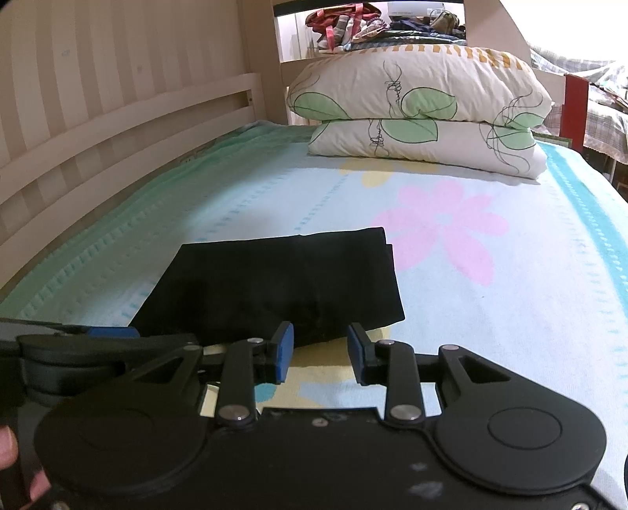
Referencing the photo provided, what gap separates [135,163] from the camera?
26.30 inches

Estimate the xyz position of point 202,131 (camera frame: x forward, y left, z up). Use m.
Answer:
(0.892, 0.409, 0.457)

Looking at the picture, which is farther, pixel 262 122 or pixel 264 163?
pixel 262 122

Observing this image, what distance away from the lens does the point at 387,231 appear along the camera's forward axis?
0.444 meters

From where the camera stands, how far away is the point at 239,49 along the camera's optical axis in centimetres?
103.3

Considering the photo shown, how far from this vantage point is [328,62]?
64.4 cm

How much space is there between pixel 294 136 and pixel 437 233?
0.754m

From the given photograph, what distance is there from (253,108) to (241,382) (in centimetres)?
130.7

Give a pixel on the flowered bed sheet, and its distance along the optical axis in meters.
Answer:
[490, 314], 0.290 meters

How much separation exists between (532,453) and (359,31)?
186.8cm

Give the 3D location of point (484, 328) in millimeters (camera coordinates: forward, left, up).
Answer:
(278, -178, -71)

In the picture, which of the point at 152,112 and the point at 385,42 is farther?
the point at 385,42

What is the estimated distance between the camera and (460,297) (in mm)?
317

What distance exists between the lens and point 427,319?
11.88 inches

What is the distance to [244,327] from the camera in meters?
0.283

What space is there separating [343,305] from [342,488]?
247mm

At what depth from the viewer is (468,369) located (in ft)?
0.251

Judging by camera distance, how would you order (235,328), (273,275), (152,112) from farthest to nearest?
(152,112), (273,275), (235,328)
